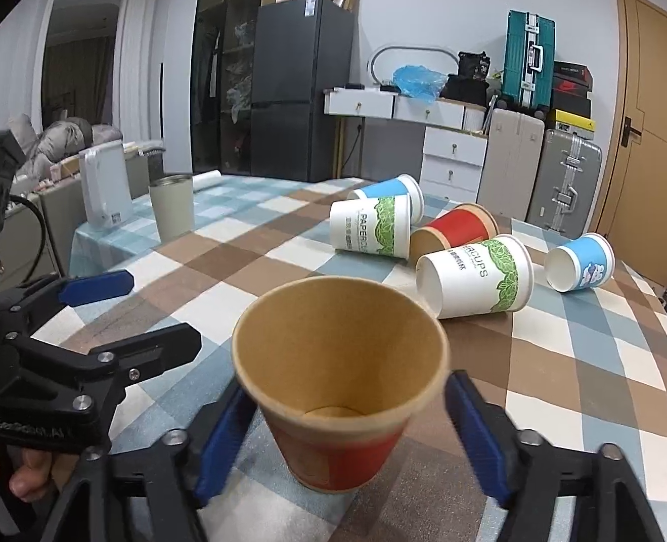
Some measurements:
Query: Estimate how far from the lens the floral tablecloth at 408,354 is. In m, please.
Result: I don't see any floral tablecloth in this image.
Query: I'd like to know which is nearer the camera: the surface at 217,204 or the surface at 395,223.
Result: Between the surface at 217,204 and the surface at 395,223, the one closer to the camera is the surface at 395,223.
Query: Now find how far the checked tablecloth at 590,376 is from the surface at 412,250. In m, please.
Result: As the crow flies, the surface at 412,250 to the checked tablecloth at 590,376 is 0.224 metres.
